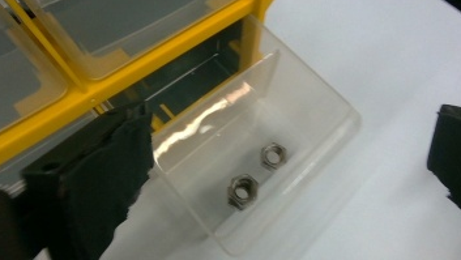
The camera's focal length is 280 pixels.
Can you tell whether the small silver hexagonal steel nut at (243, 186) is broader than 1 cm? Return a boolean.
true
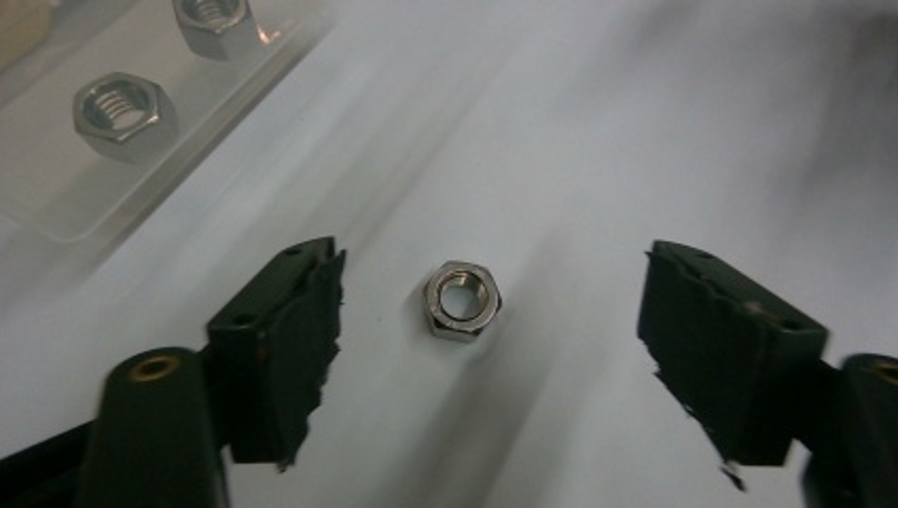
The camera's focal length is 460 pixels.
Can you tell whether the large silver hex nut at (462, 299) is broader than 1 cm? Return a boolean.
true
